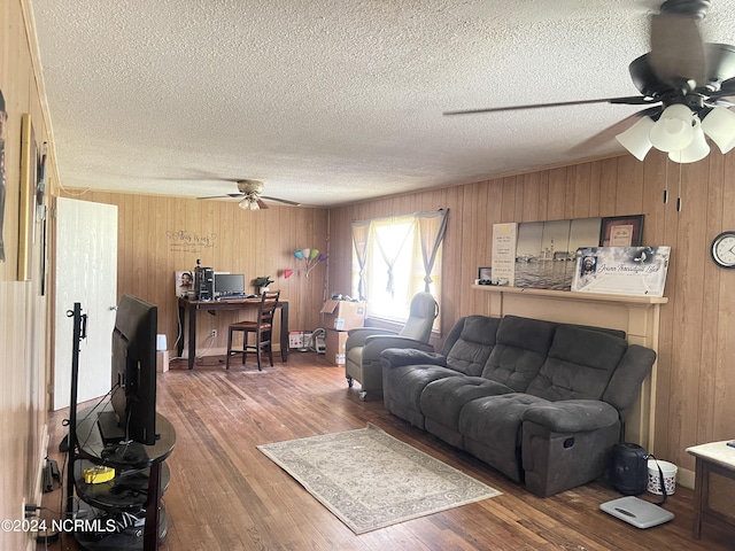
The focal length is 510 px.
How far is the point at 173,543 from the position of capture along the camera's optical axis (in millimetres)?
2510

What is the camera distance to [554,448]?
3014 mm

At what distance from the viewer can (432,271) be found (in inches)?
226

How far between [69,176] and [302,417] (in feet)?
11.6

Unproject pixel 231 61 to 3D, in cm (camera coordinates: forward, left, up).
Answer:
(219, 58, 92)

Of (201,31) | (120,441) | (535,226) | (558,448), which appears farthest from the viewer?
(535,226)

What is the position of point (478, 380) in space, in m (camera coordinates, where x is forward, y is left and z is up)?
(4.04, -0.88, -0.83)

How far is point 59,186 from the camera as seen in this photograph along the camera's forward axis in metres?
5.84

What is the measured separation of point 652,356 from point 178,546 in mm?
3025

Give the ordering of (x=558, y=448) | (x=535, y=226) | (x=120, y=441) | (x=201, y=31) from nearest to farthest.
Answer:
(x=201, y=31)
(x=120, y=441)
(x=558, y=448)
(x=535, y=226)

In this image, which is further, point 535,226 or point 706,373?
point 535,226

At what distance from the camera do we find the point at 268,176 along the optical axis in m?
5.11

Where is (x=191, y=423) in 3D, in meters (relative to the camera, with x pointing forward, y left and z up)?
(4.28, 1.48, -1.24)

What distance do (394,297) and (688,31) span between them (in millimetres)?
5176

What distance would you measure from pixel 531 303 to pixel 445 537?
2.37m

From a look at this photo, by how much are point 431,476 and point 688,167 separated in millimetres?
2614

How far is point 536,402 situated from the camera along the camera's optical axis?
3.52 m

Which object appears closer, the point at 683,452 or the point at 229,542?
the point at 229,542

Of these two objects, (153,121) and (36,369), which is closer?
(36,369)

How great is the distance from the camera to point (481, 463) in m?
3.58

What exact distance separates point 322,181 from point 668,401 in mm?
3678

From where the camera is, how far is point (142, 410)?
81.0 inches

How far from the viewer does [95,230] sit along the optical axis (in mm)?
4965
